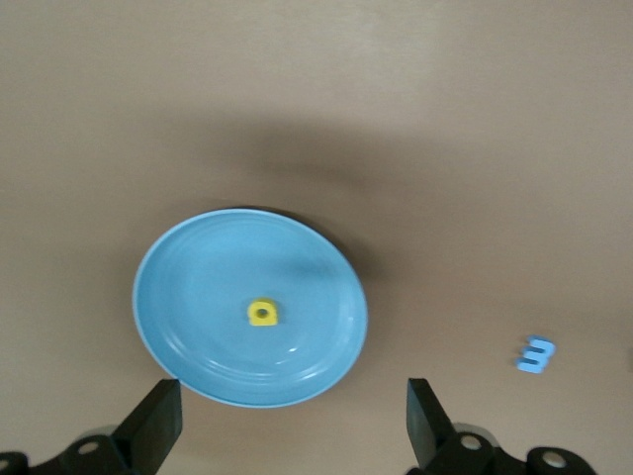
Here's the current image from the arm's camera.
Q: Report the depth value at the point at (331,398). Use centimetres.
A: Estimated at 38.8 cm.
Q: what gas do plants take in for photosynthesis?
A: carbon dioxide
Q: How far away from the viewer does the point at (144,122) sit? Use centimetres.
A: 28.8 cm from the camera.
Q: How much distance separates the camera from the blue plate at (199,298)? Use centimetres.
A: I'd say 34.1 cm.
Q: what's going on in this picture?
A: a blue plate with a small yellow piece on it sits on a plain beige surface, with a small blue piece off to the right and black gripper fingers at the bottom.
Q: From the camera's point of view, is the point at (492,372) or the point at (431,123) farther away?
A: The farther one is the point at (492,372).
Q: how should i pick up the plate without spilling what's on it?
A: grip the rim and keep it level
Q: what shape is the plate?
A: round
